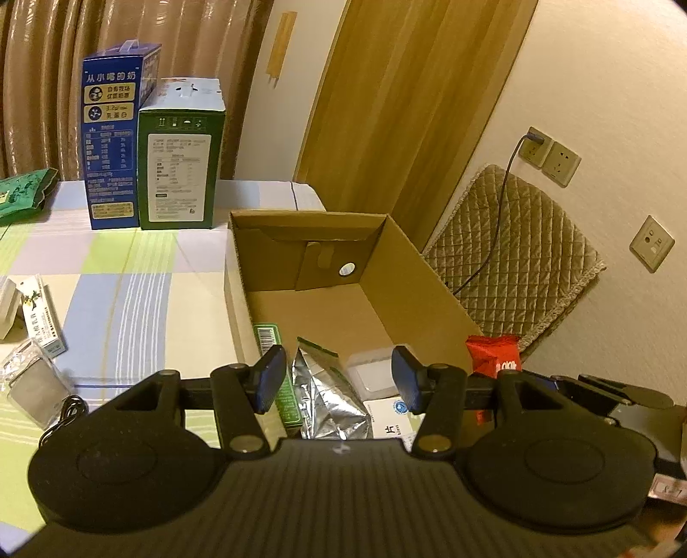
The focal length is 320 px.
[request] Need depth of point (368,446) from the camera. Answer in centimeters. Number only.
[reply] 6.0
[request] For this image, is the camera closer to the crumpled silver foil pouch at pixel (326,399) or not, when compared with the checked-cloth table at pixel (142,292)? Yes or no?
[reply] Yes.
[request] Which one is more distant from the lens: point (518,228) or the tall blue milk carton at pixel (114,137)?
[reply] point (518,228)
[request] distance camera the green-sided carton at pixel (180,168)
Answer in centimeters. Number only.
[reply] 39.4
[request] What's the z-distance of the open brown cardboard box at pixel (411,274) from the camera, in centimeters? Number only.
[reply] 37.8
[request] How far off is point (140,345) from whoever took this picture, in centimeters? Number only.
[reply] 30.4
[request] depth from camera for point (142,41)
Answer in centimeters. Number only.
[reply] 82.2
